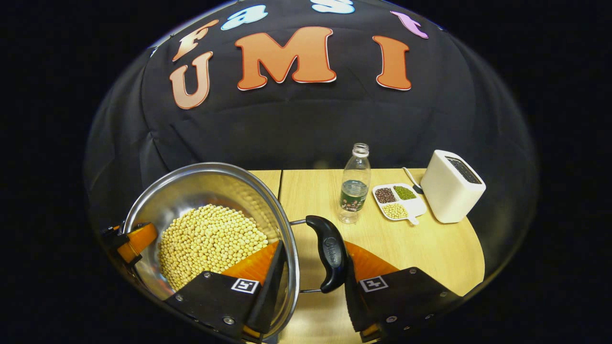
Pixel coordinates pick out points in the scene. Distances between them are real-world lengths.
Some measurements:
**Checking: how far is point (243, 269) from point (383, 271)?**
Around 9.9 centimeters

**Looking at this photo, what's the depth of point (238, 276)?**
Around 8.3 centimeters

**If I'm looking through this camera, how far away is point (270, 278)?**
Around 8.5 centimeters

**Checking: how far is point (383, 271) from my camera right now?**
Around 8.3 centimeters

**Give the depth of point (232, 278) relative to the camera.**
Around 7.3 centimeters

